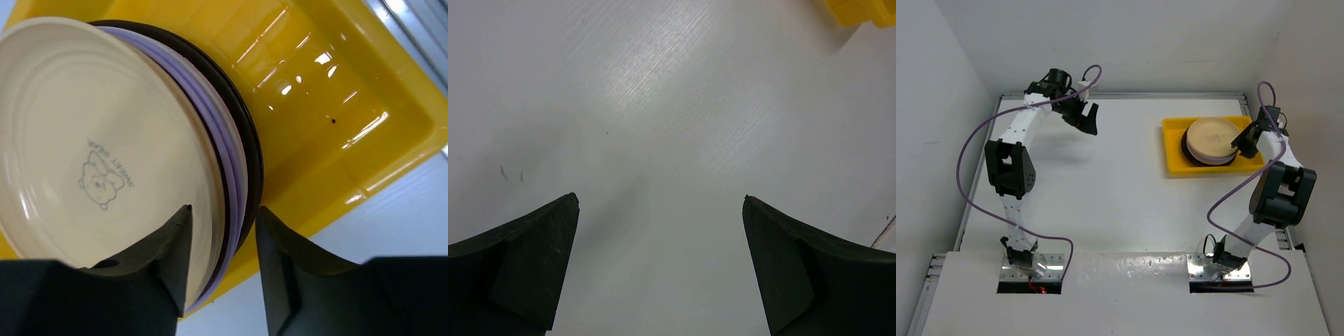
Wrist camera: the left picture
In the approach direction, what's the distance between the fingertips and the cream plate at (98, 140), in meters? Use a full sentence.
In the gripper's forward direction, the gap from the tips to the cream plate at (98, 140) measures 0.048 m.
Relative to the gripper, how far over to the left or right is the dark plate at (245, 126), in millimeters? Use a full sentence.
Measured left/right from the fingertips, the dark plate at (245, 126) sits 14 mm to the right.
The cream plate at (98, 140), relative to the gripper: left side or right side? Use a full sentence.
The cream plate at (98, 140) lies to the gripper's left.
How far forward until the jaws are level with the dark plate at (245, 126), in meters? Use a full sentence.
In the gripper's forward direction, the gap from the tips to the dark plate at (245, 126) measures 0.060 m.
